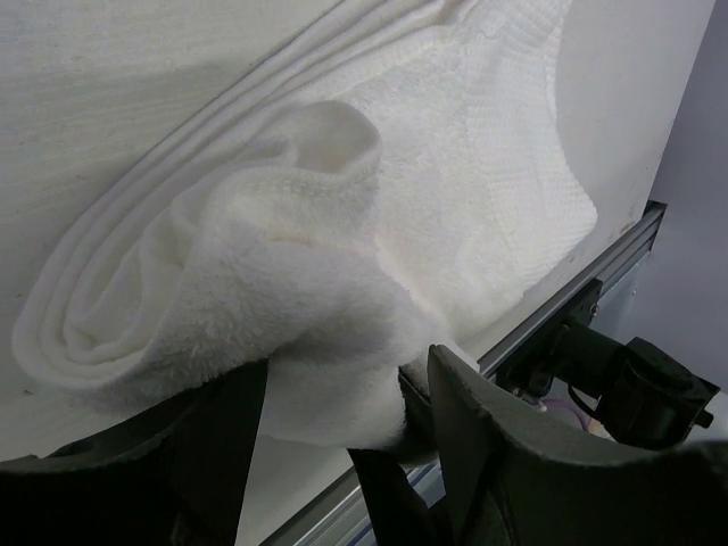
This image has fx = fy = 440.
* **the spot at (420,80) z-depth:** 174 millimetres
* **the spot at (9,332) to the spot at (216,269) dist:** 75 millimetres
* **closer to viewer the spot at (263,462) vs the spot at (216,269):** the spot at (216,269)
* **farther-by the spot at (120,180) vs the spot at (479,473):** 45 millimetres
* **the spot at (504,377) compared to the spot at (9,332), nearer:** the spot at (9,332)
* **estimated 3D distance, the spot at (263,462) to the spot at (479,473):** 175 millimetres
